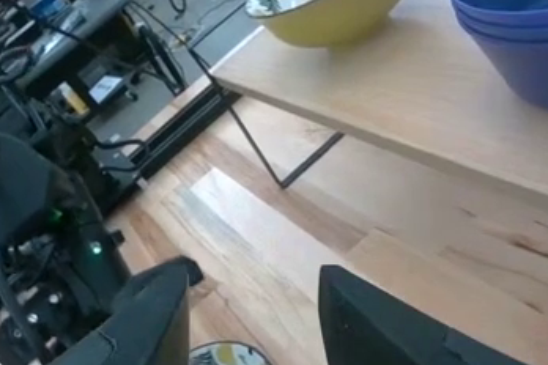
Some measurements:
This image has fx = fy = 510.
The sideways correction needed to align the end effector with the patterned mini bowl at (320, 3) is six centimetres right.
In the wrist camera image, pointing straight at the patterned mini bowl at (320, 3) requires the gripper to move up.
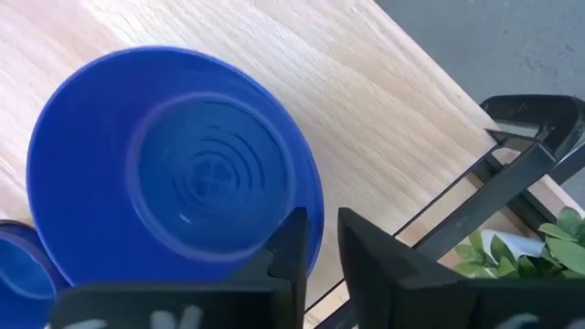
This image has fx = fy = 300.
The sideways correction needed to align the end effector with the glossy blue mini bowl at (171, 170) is seven centimetres left.
